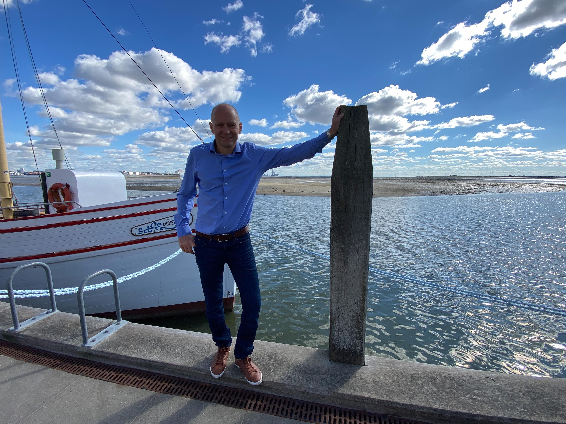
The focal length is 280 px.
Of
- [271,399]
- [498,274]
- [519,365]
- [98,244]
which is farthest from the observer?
[498,274]

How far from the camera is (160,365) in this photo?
2826 millimetres

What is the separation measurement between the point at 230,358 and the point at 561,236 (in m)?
17.1

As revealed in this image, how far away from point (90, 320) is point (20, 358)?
2.21ft

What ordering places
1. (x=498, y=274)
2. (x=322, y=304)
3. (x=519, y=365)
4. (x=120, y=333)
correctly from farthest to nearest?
(x=498, y=274) → (x=322, y=304) → (x=519, y=365) → (x=120, y=333)

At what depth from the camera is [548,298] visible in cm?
685

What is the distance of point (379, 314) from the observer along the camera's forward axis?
6356mm

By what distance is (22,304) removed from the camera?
6.45m

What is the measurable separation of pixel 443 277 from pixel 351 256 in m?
7.16

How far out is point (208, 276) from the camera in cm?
261

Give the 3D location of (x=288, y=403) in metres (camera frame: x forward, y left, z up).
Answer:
(2.44, -0.06, -1.64)

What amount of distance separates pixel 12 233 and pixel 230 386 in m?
5.74

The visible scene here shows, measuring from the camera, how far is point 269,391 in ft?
8.25

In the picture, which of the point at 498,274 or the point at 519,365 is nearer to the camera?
the point at 519,365

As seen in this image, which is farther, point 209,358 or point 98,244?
point 98,244

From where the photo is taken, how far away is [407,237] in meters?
12.9

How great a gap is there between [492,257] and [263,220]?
12212mm

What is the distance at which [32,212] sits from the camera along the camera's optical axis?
8696mm

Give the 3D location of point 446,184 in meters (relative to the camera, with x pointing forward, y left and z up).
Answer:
(65.68, -38.87, 6.40)

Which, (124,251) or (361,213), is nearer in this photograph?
(361,213)

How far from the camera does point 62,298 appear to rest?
6.21m

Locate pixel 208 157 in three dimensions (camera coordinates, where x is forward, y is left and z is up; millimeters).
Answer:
(2589, 662, 491)

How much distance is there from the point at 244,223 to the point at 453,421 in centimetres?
229
